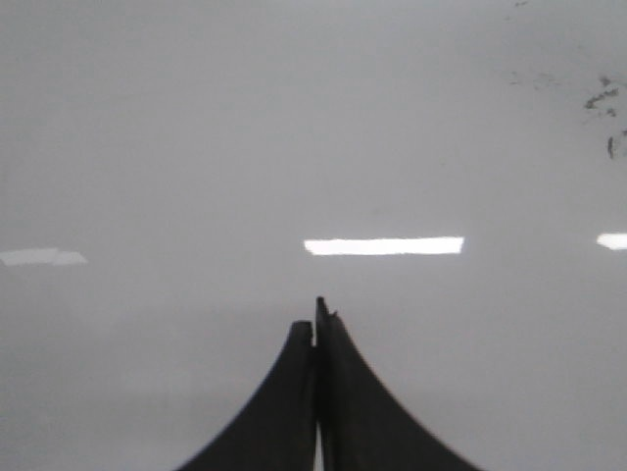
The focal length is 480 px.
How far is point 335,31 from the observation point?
0.350m

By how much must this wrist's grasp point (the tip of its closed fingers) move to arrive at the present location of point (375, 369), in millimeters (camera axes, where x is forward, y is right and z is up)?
(200, 40, -63)

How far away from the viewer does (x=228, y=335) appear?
0.324m

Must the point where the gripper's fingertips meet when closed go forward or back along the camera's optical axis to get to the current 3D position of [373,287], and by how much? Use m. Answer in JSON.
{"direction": "forward", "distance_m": 0.207}

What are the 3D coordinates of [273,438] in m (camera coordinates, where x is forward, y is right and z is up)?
(0.069, -0.005, -0.030)

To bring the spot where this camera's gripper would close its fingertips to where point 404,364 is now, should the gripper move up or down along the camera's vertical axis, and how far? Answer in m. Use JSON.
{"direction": "down", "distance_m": 0.060}

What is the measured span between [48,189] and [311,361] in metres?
0.317

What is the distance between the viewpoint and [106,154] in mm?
346

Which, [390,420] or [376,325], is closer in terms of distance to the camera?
[390,420]

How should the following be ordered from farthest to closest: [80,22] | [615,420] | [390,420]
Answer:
1. [80,22]
2. [615,420]
3. [390,420]

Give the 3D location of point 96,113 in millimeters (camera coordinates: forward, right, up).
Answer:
(350, -154, 80)

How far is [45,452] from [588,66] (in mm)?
454

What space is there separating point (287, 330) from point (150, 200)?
131 mm

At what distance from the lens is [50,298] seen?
1.096 ft

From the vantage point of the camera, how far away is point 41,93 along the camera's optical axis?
1.162 ft

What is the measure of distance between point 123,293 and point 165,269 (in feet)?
0.105

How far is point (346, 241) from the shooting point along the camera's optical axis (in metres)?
0.328

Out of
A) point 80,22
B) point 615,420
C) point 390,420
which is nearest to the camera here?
point 390,420

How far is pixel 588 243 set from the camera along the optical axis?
321mm

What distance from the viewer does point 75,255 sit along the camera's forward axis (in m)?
0.336

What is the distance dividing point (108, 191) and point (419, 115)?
0.226 metres

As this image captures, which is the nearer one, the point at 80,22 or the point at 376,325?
the point at 376,325

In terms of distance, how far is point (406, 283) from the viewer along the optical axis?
1.059ft

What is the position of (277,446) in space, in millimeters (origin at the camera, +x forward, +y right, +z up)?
(66, -4, -30)

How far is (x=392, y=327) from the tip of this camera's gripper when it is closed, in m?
0.212

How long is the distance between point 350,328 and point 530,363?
0.383ft

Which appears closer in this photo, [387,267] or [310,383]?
[310,383]
